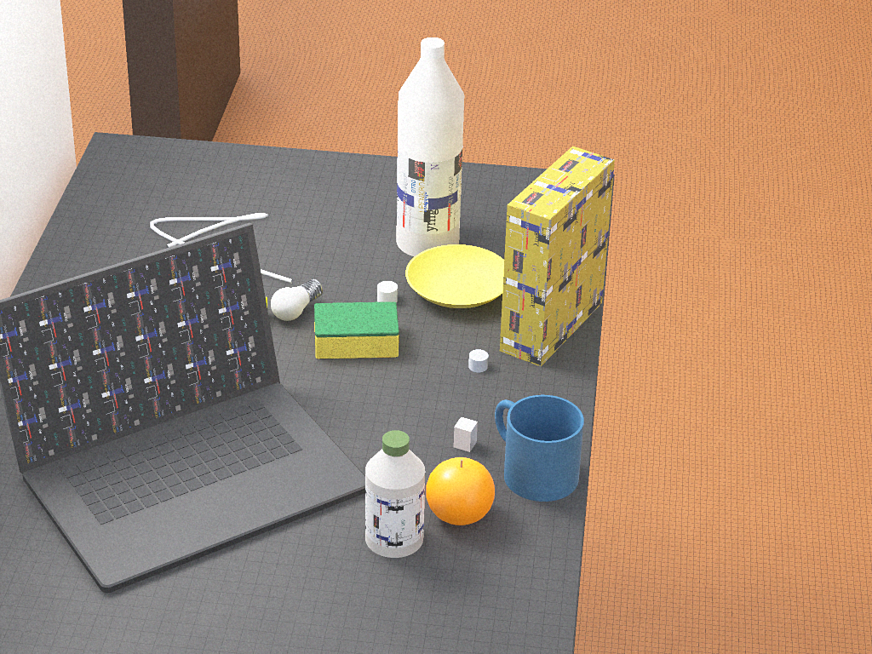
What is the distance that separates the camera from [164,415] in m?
2.390

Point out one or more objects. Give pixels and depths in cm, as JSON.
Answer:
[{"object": "sponge", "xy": [356, 329], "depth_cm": 250.7}, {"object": "block", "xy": [465, 434], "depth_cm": 236.7}]

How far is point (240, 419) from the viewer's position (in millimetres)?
2401

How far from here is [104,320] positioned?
2315 mm

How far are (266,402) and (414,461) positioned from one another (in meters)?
0.318

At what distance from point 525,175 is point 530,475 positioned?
72.8 centimetres

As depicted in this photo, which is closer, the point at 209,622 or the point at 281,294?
the point at 209,622

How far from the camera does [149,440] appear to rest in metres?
2.364

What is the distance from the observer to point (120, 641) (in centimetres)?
210.7

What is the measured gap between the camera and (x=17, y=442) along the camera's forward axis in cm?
229.7

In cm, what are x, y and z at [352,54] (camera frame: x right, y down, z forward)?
(-21.2, -69.7, 501.1)

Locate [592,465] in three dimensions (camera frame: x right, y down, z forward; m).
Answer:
(0.295, 0.262, 3.710)

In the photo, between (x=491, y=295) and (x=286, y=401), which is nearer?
(x=286, y=401)

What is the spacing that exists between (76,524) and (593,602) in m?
1.379

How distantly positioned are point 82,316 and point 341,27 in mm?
2936

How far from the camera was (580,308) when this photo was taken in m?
2.574

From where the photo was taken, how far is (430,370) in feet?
8.236

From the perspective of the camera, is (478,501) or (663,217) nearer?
(478,501)
